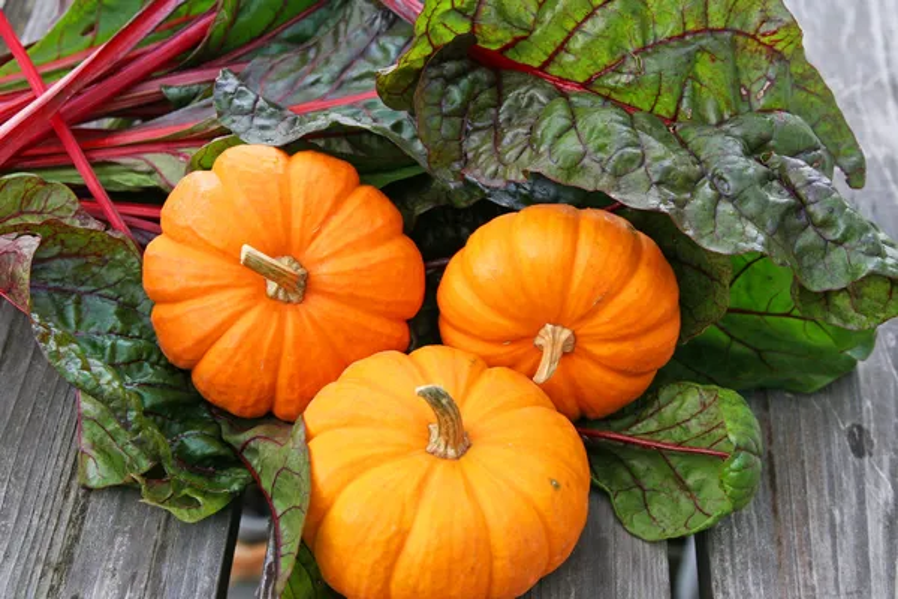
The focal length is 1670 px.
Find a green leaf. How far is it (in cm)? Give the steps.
Pixel: (768, 339)
Edge pixels: (678, 348), (874, 340)
Apparent span = √((874 − 678)² + (348 − 340)²) = 196 px
Actual span ≈ 6.2 cm
Distance from the camera = focal length × actual span / apparent span = 1670 × 6.2 / 196 = 52.8 cm
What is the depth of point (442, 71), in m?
0.492
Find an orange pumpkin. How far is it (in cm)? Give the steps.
Pixel: (282, 277)
Edge pixels: (156, 325), (401, 229)
Apparent span = √((401 − 156)² + (325 − 229)²) = 263 px
Actual span ≈ 7.9 cm
Distance from the camera = focal length × actual span / apparent span = 1670 × 7.9 / 263 = 50.2 cm
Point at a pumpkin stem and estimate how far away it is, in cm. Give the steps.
Pixel: (445, 426)
Edge pixels: (433, 385), (455, 458)
Apparent span = √((455 − 433)² + (458 − 385)²) = 76 px
Actual span ≈ 2.1 cm
Distance from the camera = focal length × actual span / apparent span = 1670 × 2.1 / 76 = 46.1 cm
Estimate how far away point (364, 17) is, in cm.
55.8
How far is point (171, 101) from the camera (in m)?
0.564
